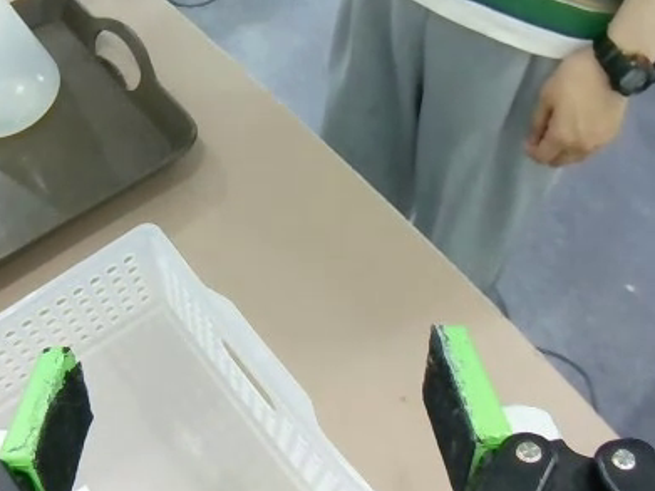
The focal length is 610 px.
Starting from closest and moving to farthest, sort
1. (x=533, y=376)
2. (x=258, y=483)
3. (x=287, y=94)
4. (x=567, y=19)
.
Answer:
(x=258, y=483) → (x=533, y=376) → (x=567, y=19) → (x=287, y=94)

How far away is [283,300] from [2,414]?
0.674ft

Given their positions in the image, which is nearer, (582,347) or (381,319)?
(381,319)

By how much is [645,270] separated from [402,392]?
1.299m

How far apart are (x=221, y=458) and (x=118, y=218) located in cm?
19.5

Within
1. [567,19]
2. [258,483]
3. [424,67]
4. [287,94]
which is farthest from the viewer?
[287,94]

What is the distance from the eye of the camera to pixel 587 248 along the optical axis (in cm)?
144.4

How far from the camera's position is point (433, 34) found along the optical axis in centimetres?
59.5

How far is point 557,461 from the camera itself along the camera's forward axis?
0.304 feet

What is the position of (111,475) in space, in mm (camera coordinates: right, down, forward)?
(-128, 143, 338)

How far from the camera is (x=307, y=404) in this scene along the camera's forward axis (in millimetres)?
298

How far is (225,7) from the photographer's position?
187.1 centimetres

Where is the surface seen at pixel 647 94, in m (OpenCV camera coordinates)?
(1.058, -0.468, 1.757)

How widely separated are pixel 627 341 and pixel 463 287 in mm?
1115

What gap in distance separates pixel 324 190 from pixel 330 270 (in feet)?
0.228

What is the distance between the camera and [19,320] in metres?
0.314

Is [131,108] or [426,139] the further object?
[426,139]

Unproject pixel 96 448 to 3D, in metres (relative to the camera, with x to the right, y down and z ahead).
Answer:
(-0.140, 0.128, 0.345)

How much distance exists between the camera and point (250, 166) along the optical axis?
0.467 meters

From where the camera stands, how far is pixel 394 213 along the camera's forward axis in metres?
0.454

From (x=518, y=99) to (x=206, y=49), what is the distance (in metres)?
0.316

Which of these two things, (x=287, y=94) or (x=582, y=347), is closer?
(x=582, y=347)

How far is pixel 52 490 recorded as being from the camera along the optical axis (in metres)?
0.098
